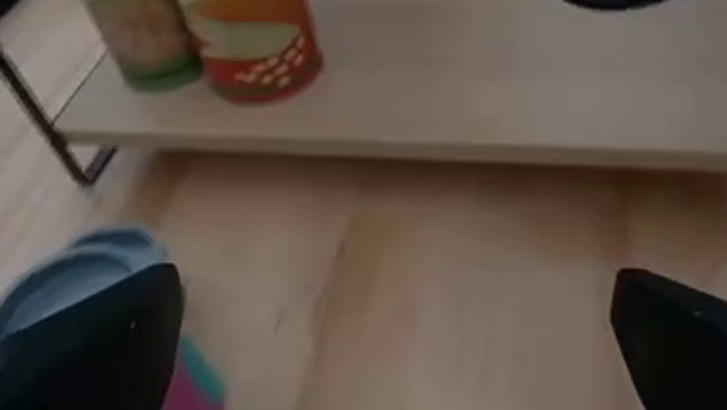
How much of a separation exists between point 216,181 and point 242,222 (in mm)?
40

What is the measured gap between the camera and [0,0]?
1.883ft

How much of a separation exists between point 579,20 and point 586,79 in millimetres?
52

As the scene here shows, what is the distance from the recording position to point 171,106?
0.357 metres

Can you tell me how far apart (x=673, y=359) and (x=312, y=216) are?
0.263 m

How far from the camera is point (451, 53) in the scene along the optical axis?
13.74 inches

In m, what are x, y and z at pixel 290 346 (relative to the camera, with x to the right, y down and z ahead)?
(-0.034, 0.065, 0.295)

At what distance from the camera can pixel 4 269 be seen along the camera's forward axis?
0.356m

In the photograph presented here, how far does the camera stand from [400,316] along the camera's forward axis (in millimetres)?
296

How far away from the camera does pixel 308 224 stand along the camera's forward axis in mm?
343

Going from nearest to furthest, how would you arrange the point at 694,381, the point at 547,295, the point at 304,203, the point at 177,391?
the point at 694,381 → the point at 177,391 → the point at 547,295 → the point at 304,203

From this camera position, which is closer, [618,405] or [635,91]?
[618,405]

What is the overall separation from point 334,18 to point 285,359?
21.4 cm

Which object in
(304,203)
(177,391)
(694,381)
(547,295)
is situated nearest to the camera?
(694,381)

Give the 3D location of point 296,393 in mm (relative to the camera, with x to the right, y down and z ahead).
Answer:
(-29, 82, 278)

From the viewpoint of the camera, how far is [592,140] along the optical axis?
0.291 meters

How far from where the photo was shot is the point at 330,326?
0.299 m

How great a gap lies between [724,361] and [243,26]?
27.3cm

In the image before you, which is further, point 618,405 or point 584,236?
point 584,236

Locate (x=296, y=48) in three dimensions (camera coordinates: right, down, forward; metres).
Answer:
(-0.035, -0.083, 0.334)

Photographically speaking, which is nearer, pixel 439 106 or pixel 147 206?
pixel 439 106

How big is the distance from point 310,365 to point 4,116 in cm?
32.7

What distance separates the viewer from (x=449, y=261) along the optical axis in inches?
12.30
